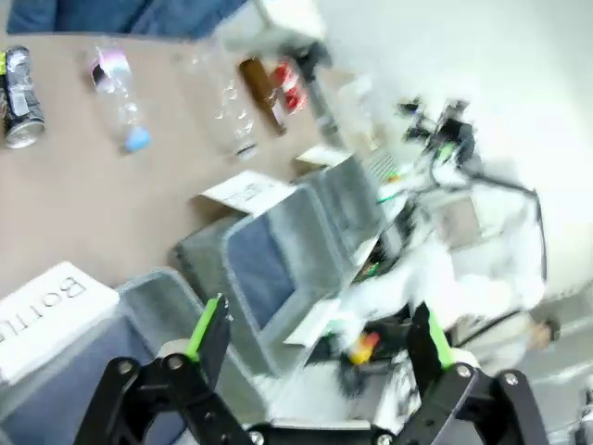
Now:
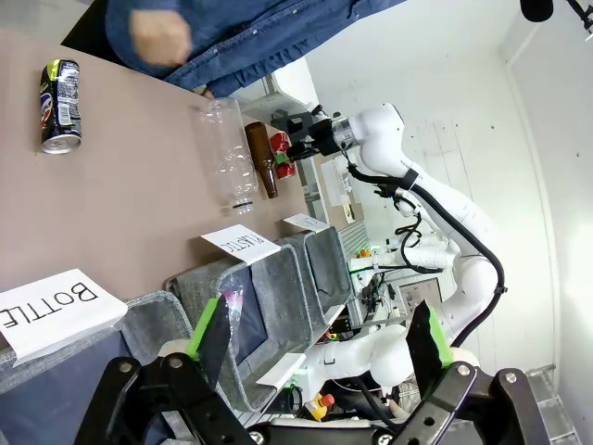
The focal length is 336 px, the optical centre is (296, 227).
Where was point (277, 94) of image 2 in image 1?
[275, 25]
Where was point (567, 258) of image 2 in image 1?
out of view
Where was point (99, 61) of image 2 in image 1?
[57, 37]
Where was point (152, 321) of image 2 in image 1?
[157, 299]
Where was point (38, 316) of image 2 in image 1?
[26, 326]
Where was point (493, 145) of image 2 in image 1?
[510, 54]
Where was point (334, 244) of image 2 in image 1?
[356, 175]
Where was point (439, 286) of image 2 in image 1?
[473, 203]
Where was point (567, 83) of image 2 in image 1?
out of view
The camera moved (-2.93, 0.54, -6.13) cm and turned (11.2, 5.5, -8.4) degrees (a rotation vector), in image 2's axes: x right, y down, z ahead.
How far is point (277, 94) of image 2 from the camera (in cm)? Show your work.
In image 1: (275, 25)
Lens distortion: too large to triangulate
Depth by eye ≈ 139.3 cm
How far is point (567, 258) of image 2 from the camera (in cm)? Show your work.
In image 1: out of view, so can't triangulate
Depth by eye ≈ 254.4 cm
